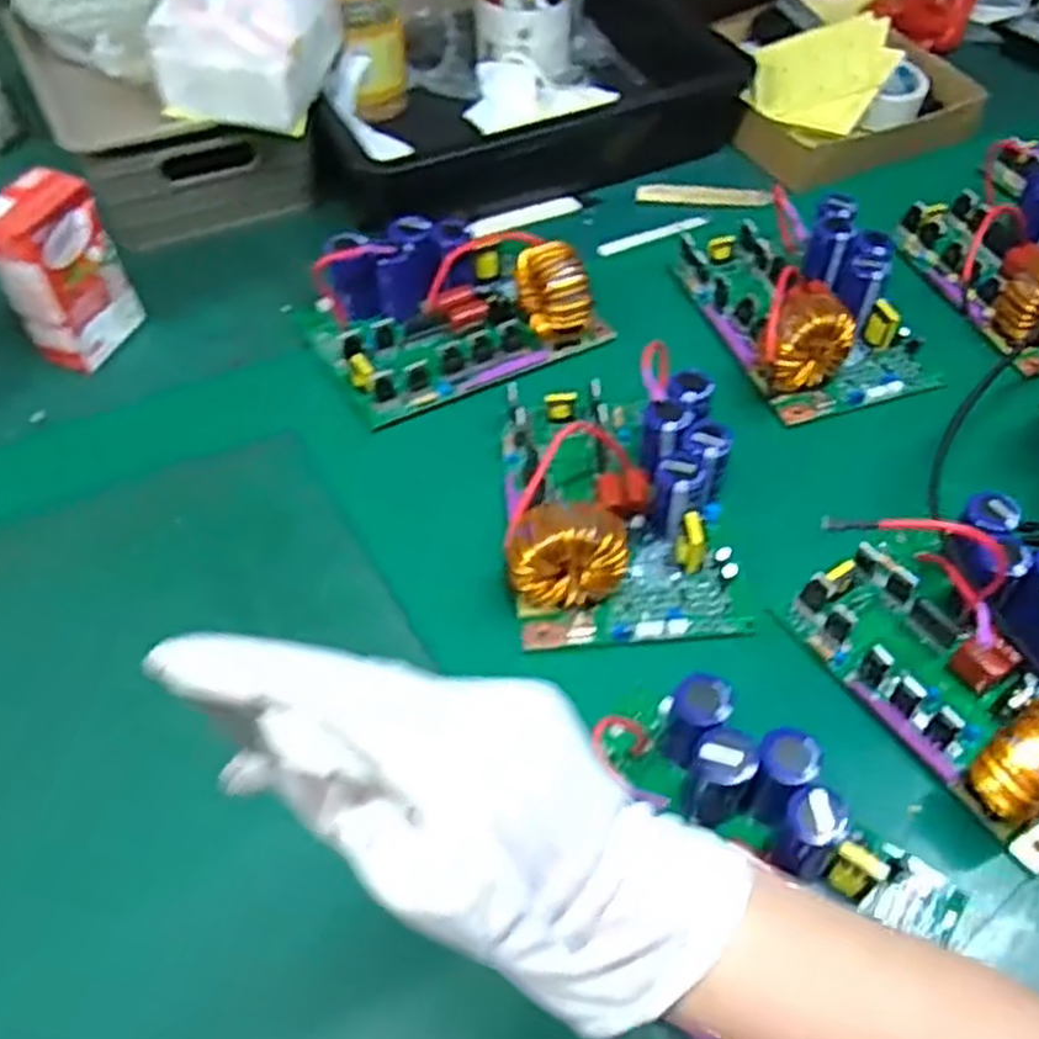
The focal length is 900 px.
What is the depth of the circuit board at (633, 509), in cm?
54.4
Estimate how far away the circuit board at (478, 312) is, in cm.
64.3
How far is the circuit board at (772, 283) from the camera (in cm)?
66.0
